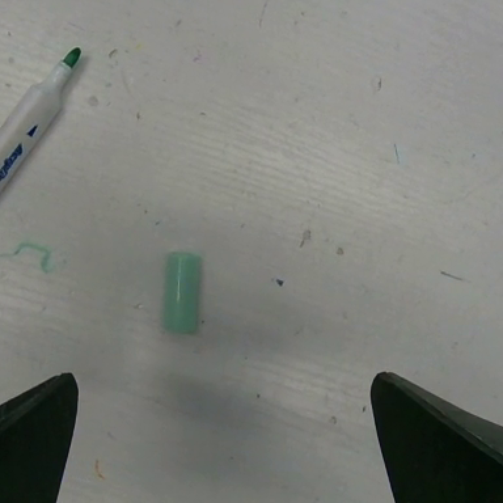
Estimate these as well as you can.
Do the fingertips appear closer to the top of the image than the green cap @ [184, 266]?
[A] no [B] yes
A
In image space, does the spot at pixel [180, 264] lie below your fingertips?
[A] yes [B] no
B
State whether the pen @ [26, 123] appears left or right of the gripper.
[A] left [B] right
A
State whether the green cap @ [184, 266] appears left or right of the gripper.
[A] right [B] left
B
